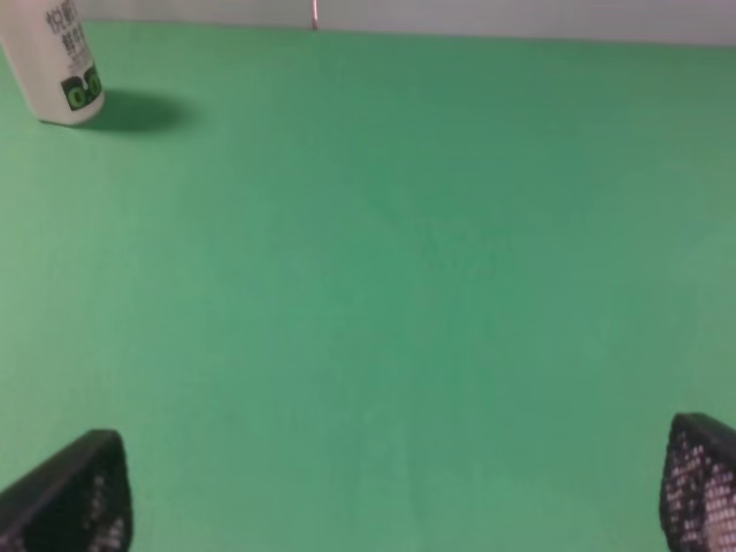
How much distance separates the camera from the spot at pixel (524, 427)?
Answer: About 39 centimetres.
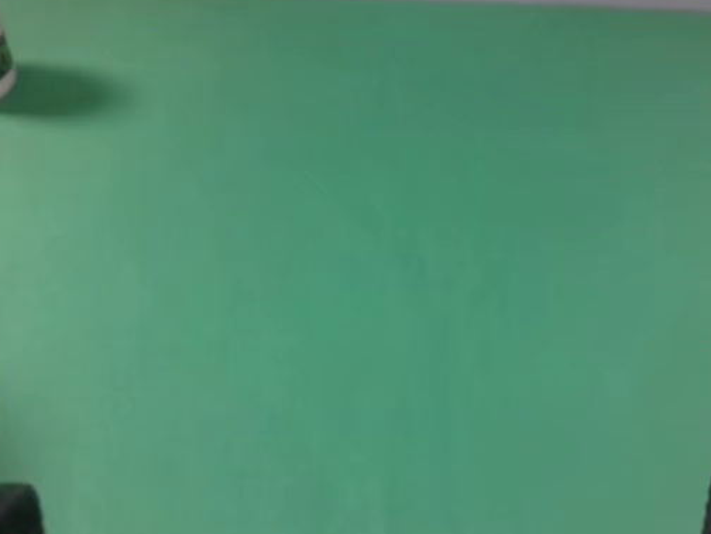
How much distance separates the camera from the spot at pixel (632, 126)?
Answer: About 57 centimetres.
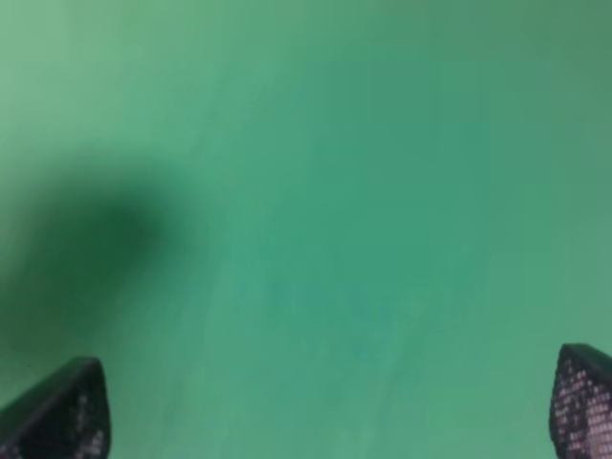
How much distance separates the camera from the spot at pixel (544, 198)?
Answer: About 44 centimetres.
